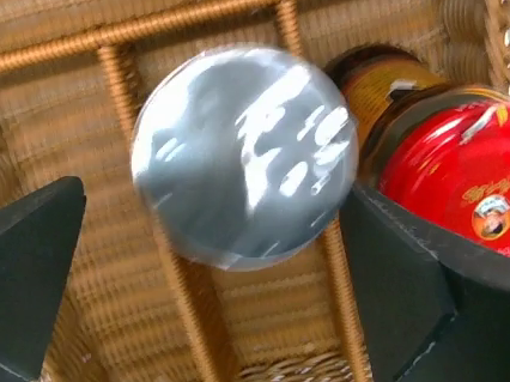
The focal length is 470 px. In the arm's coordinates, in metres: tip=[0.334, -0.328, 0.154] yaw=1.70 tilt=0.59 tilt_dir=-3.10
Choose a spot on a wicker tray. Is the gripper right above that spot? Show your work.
Wicker tray: pixel (23, 16)
Spot straight below the gripper: (208, 190)
Error right in the picture ≈ -0.099 m
Error up in the picture ≈ 0.047 m
Picture right, in the arm's axes = (cos(yaw), sin(yaw)) = (cos(1.70), sin(1.70)) = (-0.129, 0.992)
Picture up, in the arm's axes = (-sin(yaw), cos(yaw)) = (-0.992, -0.129)
Move = error right · picture right + error up · picture up = -0.099 · (-0.129, 0.992) + 0.047 · (-0.992, -0.129) = (-0.034, -0.104) m
Goal = tip + move = (0.334, -0.328) + (-0.034, -0.104) = (0.300, -0.432) m
Distance to move = √((-0.034)² + (-0.104)²) = 0.109 m
Lined up (within 0.02 m)? 0.109 ≥ 0.02, so no
